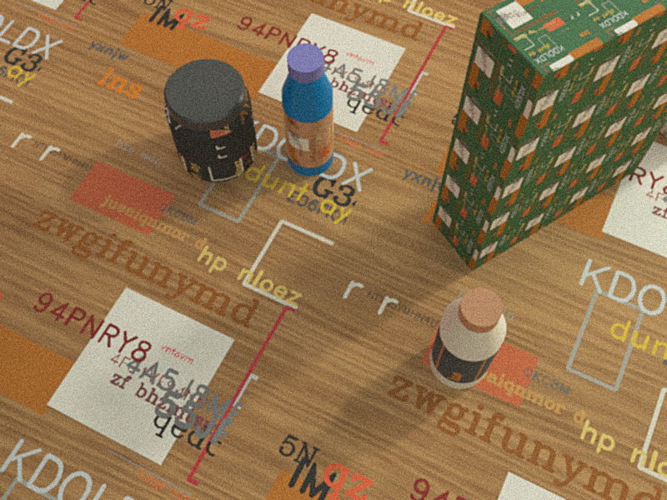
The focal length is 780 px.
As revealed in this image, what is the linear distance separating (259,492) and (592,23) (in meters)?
0.415

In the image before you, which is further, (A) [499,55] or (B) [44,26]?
(B) [44,26]

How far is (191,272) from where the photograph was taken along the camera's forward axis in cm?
69.7

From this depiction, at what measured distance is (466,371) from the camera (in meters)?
0.607

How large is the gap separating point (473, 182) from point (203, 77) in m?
0.252

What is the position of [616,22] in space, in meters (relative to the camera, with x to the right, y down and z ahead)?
(0.173, -0.140, 0.478)

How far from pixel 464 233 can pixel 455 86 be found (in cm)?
19.6

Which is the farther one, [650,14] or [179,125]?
[179,125]

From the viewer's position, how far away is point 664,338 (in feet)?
2.191

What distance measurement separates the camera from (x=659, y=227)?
717 mm

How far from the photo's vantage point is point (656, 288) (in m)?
0.689

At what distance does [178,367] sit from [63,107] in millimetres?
305

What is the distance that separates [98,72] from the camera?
800 millimetres

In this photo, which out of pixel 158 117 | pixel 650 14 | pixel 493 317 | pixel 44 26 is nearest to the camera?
pixel 650 14

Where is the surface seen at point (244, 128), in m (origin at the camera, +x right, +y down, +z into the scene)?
(-0.078, -0.107, 0.688)

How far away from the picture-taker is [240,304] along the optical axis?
68.3 cm

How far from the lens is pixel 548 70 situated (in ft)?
1.511
